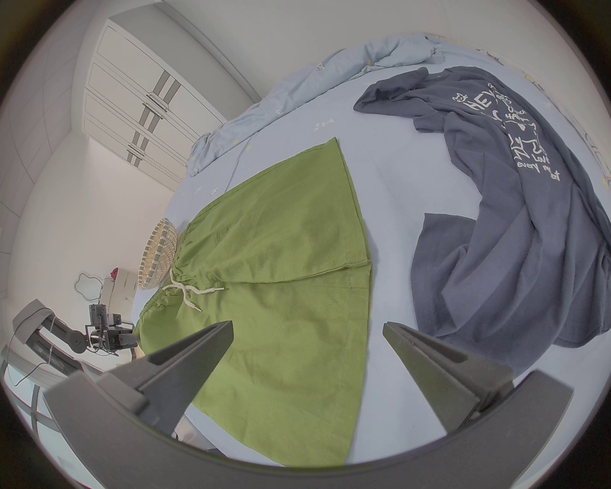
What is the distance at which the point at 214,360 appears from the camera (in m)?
0.067

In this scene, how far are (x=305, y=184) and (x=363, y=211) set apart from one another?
11.5 centimetres

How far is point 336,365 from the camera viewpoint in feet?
0.469

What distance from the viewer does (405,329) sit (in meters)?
0.074

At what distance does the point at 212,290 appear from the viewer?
0.908 feet

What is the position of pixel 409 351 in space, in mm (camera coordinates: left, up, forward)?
(-50, -51, 62)

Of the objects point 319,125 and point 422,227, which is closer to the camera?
point 422,227

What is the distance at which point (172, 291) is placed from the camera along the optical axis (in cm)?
35.2

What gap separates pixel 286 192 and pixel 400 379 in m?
0.296

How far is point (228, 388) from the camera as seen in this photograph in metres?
0.186

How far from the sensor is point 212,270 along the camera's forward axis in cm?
25.3

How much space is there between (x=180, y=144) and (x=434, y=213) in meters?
1.924

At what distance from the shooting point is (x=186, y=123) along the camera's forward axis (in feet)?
3.236

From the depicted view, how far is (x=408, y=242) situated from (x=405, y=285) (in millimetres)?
46

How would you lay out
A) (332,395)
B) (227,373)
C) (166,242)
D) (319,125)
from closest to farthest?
(332,395) → (227,373) → (319,125) → (166,242)

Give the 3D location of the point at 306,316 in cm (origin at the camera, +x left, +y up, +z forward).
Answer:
(-0.2, -8.3, 18.1)

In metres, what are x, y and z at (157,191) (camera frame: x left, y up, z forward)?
(2.241, 0.809, 1.890)

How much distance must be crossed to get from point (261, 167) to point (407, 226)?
1.207ft

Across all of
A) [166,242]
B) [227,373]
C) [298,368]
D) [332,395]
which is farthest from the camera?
[166,242]

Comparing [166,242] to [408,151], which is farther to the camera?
[166,242]

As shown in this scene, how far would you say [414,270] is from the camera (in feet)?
0.447

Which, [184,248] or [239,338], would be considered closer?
[239,338]

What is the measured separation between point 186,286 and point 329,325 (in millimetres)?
342
